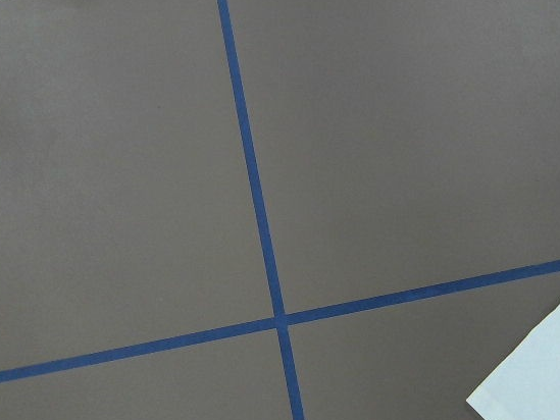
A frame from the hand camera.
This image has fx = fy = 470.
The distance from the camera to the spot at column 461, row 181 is 43.9 cm.
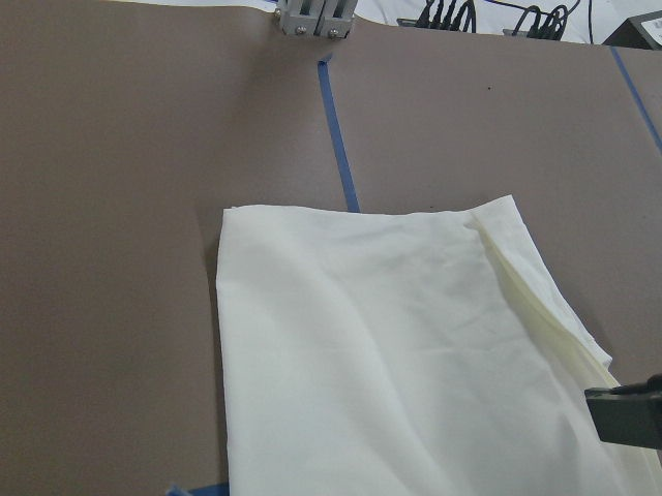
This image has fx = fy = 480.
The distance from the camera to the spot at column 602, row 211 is 48.4 cm.
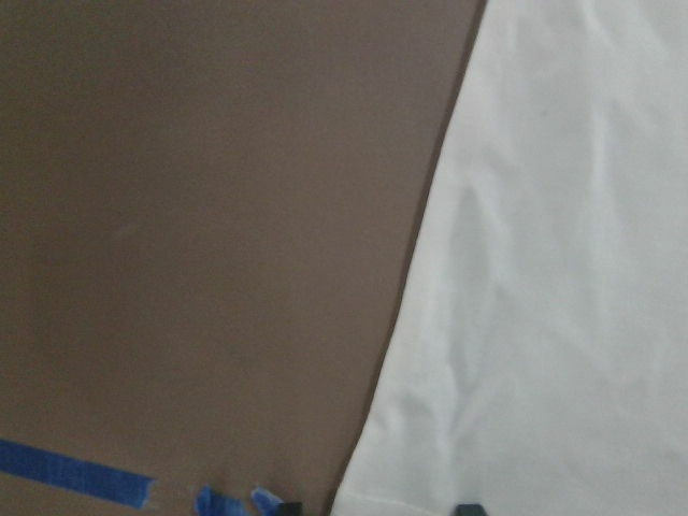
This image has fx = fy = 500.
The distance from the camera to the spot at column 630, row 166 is 15.3 cm.
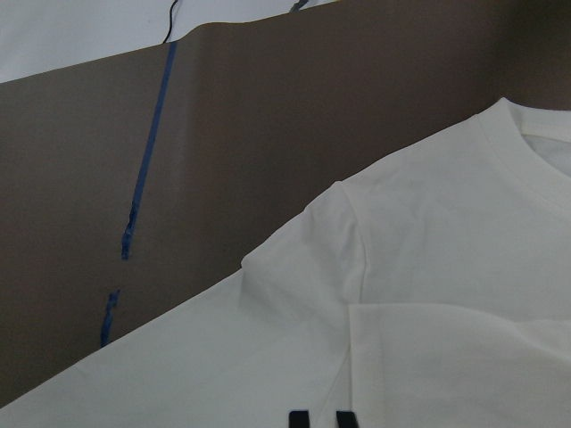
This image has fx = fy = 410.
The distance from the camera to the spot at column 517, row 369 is 23.8 cm.
